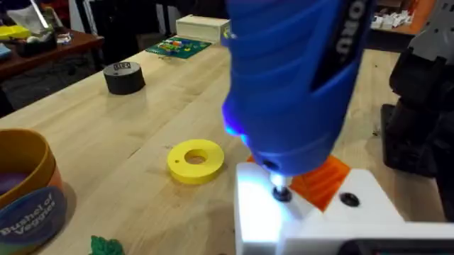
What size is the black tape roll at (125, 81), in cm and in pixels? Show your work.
Real size ~ 8.0 cm
Edges: (107, 83), (141, 72)
Apparent size = sqrt((141 - 107)**2 + (83 - 72)**2) = 36 px
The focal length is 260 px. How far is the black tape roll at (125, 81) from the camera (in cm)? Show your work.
Depth = focal length * real size / apparent size = 260 * 8.0 / 36 = 57.8 cm
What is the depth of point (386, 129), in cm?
45.9
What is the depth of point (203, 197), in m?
0.361
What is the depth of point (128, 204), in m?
0.353
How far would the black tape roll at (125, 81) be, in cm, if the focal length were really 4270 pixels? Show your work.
Depth = focal length * real size / apparent size = 4270 * 8.0 / 36 = 948.9 cm
